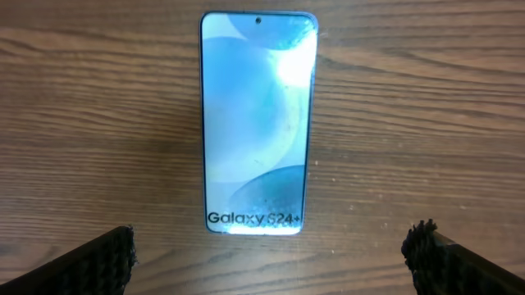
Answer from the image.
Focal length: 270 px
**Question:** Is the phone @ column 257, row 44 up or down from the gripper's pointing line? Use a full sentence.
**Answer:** For pointing at the phone @ column 257, row 44, the required vertical shift in gripper coordinates is up.

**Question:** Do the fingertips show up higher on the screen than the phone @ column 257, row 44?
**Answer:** No.

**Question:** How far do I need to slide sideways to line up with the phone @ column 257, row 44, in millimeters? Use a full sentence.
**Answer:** Seen from the wrist camera, the phone is offset from the fingertips by 3 mm to the left.

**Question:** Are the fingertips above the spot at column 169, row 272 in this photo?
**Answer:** Yes.

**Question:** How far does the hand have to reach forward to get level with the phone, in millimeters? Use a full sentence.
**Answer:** The gripper's remaining advance to be level with the phone is 112 mm.

